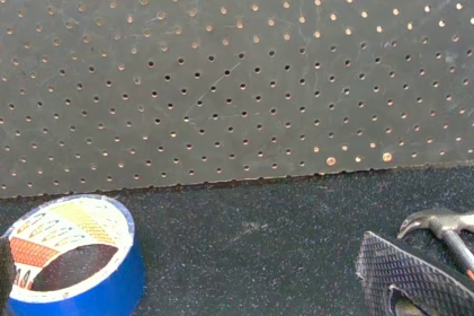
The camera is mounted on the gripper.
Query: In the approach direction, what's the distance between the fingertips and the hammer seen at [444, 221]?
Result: 13cm
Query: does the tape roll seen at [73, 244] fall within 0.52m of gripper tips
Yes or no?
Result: Yes
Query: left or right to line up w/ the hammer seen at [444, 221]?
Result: Right
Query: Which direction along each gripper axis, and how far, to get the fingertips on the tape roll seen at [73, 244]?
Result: Left by 9cm, then down by 15cm, then forward by 14cm
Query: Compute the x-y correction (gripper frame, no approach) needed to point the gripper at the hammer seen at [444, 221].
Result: Right by 19cm, then down by 12cm
